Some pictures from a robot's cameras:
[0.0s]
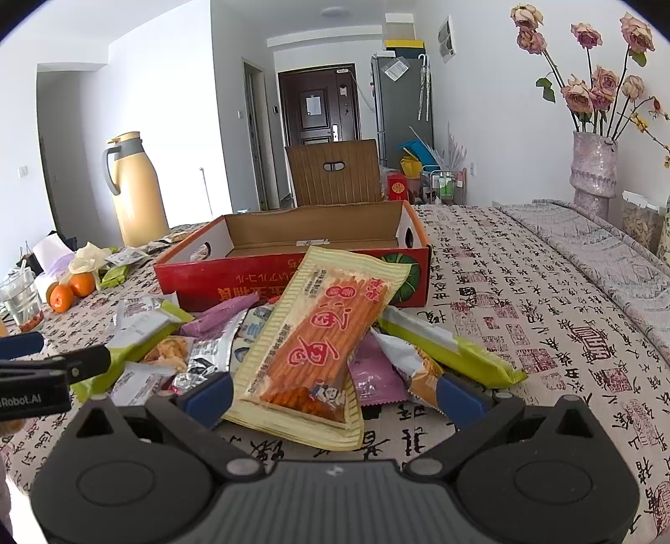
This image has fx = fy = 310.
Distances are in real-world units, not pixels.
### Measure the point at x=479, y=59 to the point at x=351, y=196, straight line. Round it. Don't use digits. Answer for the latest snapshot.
one hundred sixteen centimetres

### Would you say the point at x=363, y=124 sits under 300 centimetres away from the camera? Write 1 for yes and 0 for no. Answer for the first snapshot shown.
0

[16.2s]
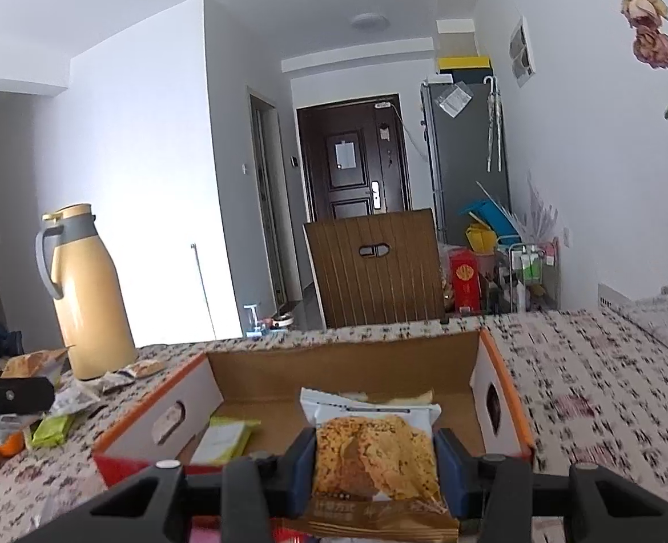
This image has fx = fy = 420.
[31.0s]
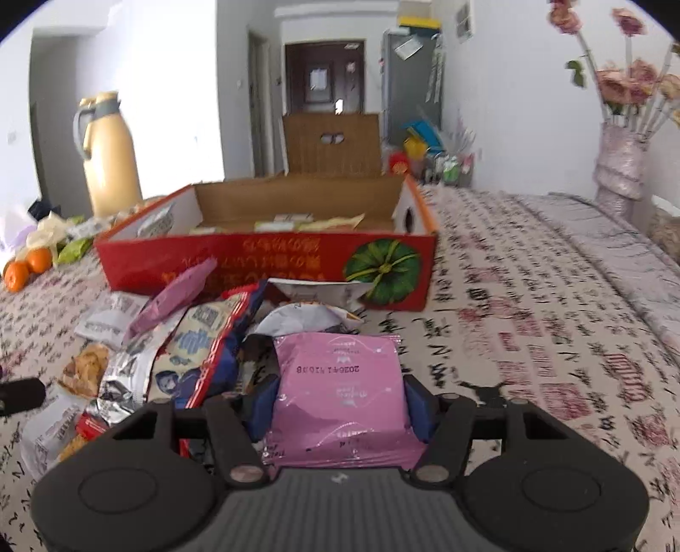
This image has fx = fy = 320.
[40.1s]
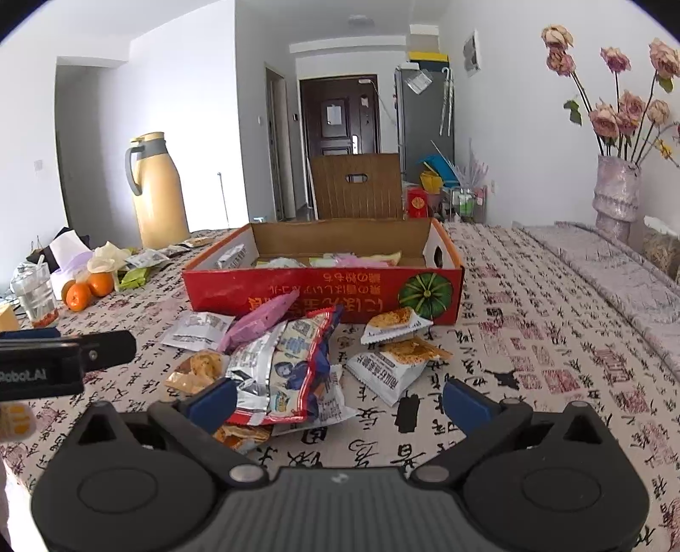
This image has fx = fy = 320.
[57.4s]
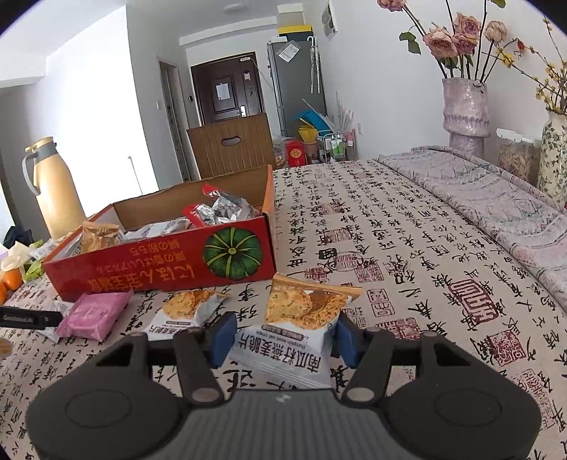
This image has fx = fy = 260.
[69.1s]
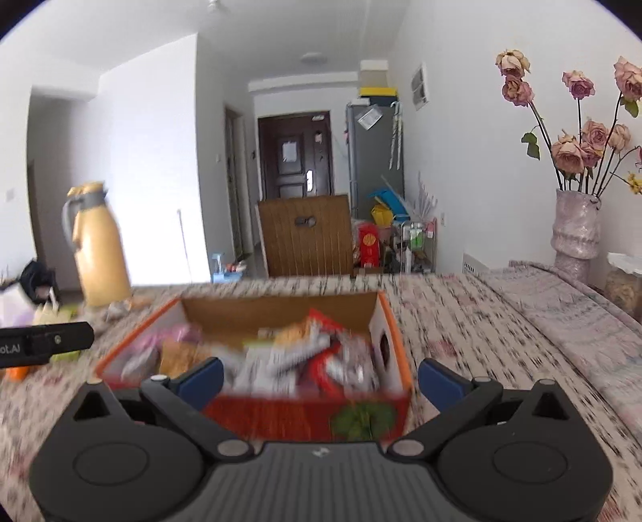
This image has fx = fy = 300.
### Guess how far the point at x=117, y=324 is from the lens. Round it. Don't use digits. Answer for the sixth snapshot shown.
fifty-one centimetres

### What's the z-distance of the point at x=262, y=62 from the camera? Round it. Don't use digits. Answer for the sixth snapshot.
three hundred centimetres

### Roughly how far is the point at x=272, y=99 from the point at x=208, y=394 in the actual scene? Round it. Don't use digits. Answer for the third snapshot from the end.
four hundred twenty-six centimetres

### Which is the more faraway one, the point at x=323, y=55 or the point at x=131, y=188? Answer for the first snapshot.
the point at x=323, y=55

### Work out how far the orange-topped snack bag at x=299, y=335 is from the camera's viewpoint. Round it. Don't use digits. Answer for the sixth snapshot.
thirty centimetres

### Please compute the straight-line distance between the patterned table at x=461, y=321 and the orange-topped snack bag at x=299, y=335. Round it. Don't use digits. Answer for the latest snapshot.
thirty centimetres

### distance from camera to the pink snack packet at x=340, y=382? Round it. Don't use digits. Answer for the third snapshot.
thirteen centimetres

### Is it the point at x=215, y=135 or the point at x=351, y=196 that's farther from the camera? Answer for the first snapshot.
the point at x=215, y=135

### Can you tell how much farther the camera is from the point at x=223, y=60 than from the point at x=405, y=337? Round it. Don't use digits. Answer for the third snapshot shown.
one hundred eighty-two centimetres

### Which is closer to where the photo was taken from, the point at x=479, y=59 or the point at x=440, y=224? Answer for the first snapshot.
the point at x=440, y=224

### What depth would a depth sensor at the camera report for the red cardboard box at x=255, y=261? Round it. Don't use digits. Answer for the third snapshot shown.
twenty-four centimetres

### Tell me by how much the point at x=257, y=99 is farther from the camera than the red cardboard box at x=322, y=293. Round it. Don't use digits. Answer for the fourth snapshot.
two hundred thirty-five centimetres

